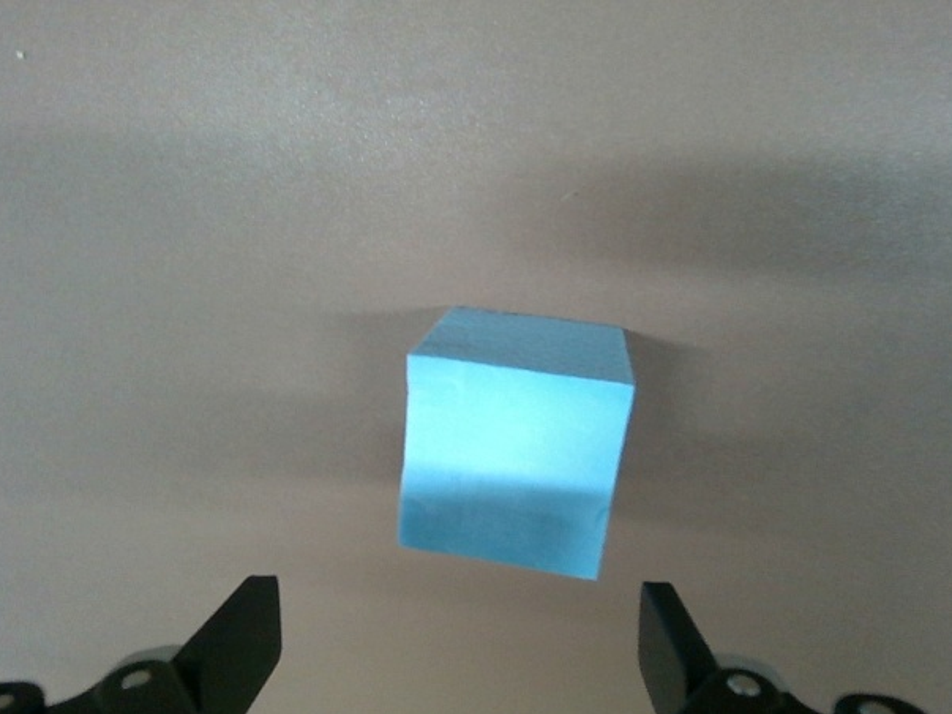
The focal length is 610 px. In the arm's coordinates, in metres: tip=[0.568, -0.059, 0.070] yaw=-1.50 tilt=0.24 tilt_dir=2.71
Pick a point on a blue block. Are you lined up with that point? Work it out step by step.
Blue block: pixel (520, 402)
Going straight down, the gripper lands at: (493, 496)
Error right in the picture: about 0.016 m
Error up in the picture: about 0.059 m
Picture right, in the arm's axes = (cos(yaw), sin(yaw)) = (cos(-1.50), sin(-1.50)) = (0.071, -0.997)
Picture up, in the arm's axes = (-sin(yaw), cos(yaw)) = (0.997, 0.071)
Move = error right * picture right + error up * picture up = 0.016 * (0.071, -0.997) + 0.059 * (0.997, 0.071) = (0.060, -0.012) m
New position = tip + move = (0.568, -0.059) + (0.060, -0.012) = (0.628, -0.071) m
Length of the move = sqrt(0.060^2 + (-0.012)^2) = 0.061 m
Lined up (within 0.02 m)? 0.061 >= 0.02, so no
